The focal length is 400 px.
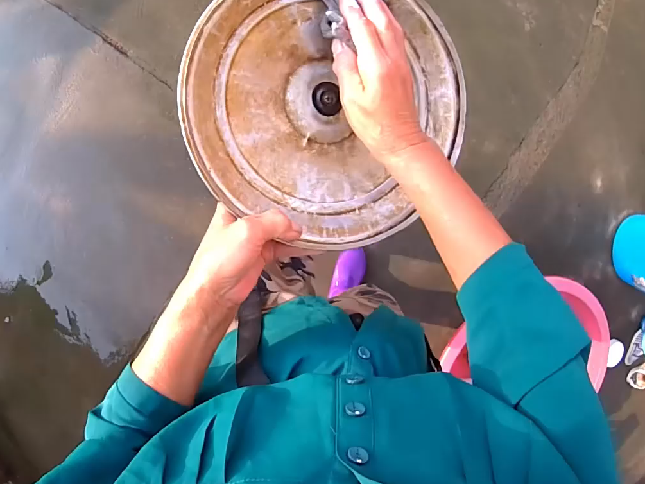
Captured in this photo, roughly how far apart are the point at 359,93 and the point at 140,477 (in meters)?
0.31

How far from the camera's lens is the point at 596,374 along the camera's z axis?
42.18 inches

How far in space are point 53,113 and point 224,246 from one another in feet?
4.22

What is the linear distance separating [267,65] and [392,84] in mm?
108

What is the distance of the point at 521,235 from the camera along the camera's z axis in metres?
1.22

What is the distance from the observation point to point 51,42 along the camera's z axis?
107.4cm

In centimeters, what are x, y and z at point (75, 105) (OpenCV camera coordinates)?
(-83.3, -48.8, 111.2)

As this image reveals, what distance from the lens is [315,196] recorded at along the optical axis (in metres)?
0.35

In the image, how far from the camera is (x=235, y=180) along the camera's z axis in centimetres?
31.6

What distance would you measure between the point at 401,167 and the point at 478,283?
0.11 metres

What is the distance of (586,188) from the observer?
3.850 ft

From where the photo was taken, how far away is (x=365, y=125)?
0.30m

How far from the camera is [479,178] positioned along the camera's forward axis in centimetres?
117.1

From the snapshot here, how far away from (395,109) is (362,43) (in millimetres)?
59

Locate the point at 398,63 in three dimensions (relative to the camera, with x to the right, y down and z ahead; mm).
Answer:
(64, -141, 287)

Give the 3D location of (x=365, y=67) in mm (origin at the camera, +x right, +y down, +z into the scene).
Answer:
(37, -136, 288)

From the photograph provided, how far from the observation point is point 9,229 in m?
1.16
